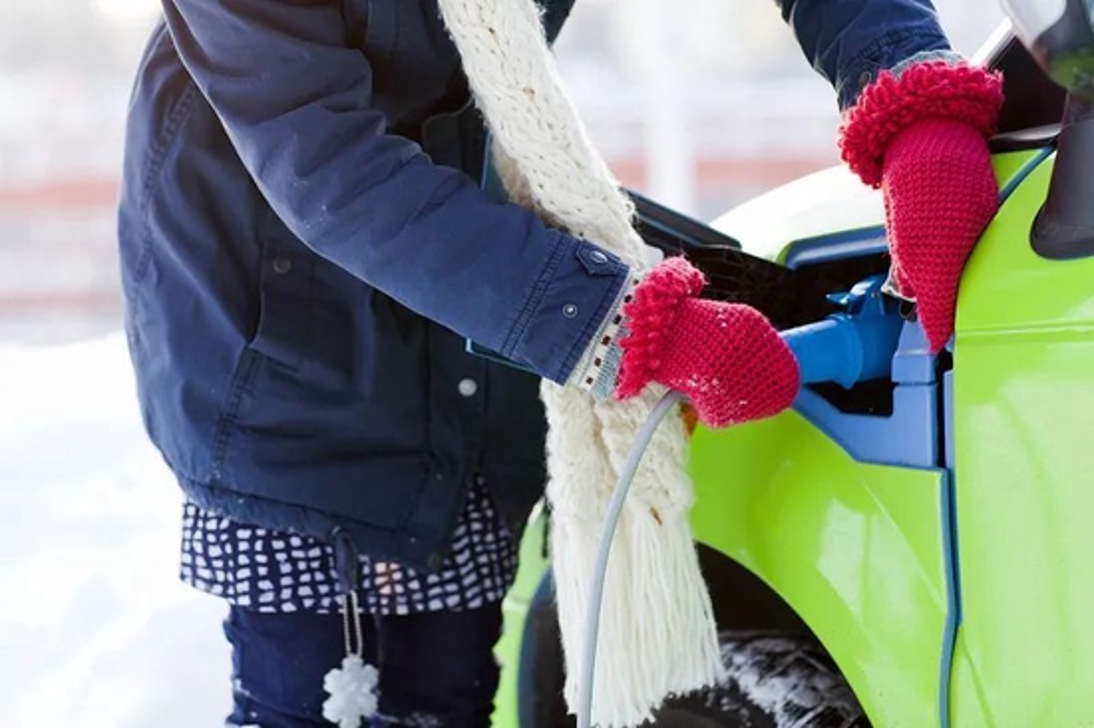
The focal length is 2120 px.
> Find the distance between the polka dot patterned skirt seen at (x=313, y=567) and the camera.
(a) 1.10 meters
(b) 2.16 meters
b
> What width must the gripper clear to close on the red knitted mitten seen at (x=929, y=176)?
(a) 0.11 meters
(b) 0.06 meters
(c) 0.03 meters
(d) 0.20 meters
a
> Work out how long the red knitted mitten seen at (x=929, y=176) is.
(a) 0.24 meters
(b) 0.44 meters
a
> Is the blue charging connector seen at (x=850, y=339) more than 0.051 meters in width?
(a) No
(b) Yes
b
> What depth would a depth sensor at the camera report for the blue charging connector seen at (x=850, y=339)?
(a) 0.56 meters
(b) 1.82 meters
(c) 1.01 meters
b
